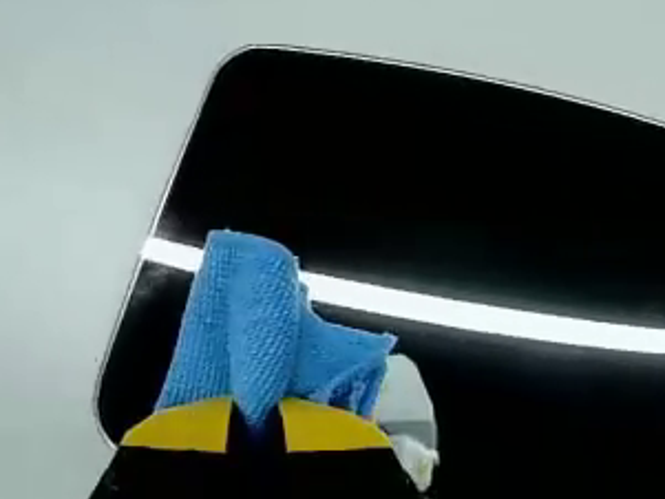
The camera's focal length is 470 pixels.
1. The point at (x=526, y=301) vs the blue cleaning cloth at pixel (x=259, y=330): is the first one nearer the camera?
nope
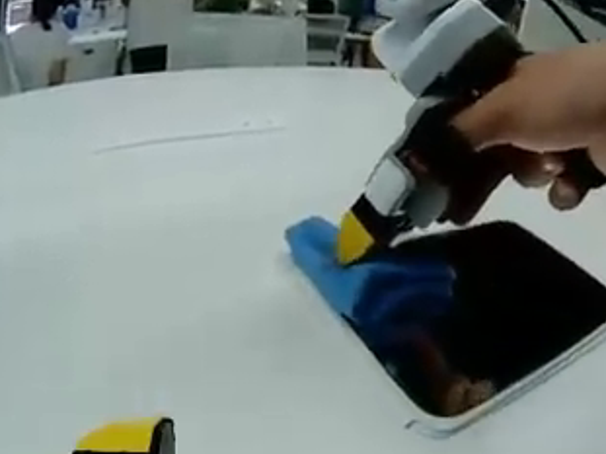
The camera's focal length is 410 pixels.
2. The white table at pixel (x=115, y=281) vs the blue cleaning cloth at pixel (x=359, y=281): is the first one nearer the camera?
nope
